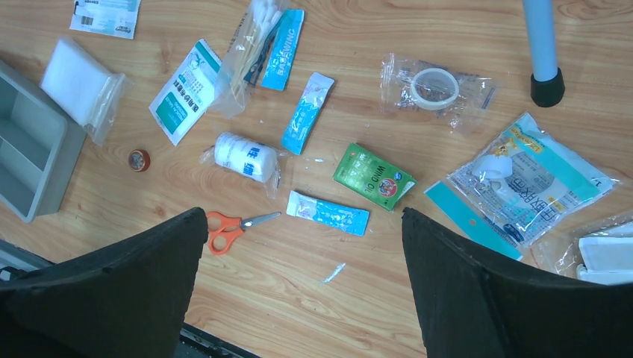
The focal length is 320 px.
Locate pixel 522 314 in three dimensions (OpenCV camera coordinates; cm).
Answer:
(3.9, 2.6, 5.9)

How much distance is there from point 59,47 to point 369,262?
429 millimetres

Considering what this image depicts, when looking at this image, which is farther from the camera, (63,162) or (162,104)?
(63,162)

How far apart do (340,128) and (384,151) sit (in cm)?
4.5

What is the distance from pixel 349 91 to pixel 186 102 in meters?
0.176

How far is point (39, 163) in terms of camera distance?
0.386m

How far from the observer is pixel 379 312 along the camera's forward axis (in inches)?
11.24

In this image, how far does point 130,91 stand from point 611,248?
0.466 meters

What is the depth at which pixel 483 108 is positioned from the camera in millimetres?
245

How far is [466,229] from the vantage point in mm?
236

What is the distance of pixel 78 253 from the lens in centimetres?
41.2

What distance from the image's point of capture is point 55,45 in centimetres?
40.6

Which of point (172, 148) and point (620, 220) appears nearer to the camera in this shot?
point (620, 220)

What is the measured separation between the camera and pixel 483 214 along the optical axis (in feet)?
0.793

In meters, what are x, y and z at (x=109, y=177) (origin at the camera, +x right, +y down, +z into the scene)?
(-0.248, 0.000, 0.386)

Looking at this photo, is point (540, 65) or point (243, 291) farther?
point (243, 291)

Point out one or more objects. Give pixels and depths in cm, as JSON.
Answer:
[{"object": "orange scissors", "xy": [232, 226], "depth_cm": 33.1}, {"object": "bandage roll", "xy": [242, 158], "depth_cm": 28.8}, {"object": "blue sachet", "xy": [329, 212], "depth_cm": 29.1}]

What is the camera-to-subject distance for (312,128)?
0.976 ft
